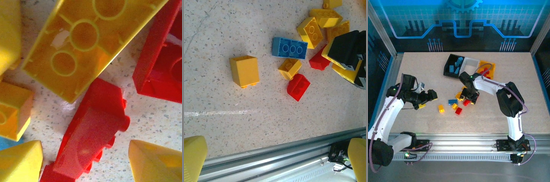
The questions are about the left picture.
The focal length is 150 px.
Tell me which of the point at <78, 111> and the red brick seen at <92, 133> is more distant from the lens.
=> the point at <78, 111>
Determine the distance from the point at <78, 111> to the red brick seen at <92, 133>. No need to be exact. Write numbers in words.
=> three centimetres
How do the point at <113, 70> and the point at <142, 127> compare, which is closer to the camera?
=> the point at <113, 70>
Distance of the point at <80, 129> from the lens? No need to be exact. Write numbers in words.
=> eight centimetres
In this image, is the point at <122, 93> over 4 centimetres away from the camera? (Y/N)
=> Y
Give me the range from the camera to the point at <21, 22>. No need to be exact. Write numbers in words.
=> eight centimetres
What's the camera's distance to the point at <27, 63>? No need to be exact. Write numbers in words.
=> seven centimetres
